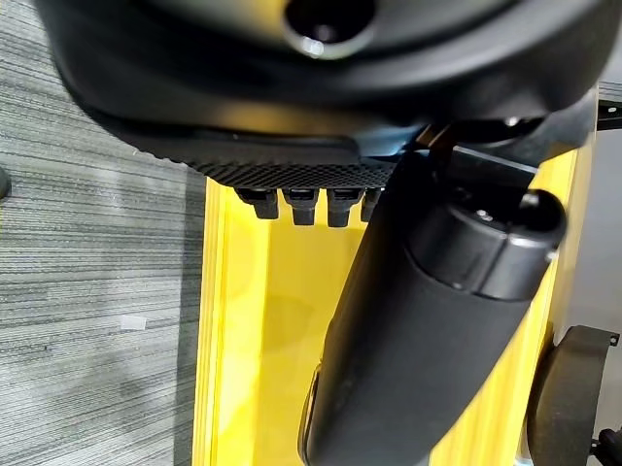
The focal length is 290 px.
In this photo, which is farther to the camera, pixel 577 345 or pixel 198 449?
pixel 198 449

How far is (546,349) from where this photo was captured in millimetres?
227

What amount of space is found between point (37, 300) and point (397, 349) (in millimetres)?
604

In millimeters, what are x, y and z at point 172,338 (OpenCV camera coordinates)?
(-316, 190, 607)

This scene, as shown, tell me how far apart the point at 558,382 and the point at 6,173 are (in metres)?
0.70

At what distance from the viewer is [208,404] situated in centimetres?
47.1

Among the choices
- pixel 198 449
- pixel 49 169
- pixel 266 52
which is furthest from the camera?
pixel 198 449

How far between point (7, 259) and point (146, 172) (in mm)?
234

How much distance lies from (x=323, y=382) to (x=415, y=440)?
29 mm

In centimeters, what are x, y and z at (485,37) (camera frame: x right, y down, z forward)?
(2.0, -2.7, 3.8)

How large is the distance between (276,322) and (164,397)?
12.26 inches

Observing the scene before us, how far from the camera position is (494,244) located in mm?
53

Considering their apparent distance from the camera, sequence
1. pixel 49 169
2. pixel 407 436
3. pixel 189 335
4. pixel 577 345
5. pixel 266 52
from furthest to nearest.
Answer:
pixel 189 335 > pixel 49 169 > pixel 577 345 > pixel 407 436 > pixel 266 52

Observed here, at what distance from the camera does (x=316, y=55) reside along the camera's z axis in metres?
0.04

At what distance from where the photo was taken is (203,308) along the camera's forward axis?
18.58 inches

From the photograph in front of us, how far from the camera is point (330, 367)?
0.276 feet

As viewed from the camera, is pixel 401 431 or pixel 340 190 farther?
pixel 340 190

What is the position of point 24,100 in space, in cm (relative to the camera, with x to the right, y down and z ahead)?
(-43.1, -20.8, 41.1)

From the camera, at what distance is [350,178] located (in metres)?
0.09

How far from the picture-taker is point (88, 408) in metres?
0.52

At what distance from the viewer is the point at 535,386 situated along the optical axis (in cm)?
23.1

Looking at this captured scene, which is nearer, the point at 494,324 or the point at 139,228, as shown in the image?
the point at 494,324

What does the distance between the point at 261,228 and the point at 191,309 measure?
11.08 inches
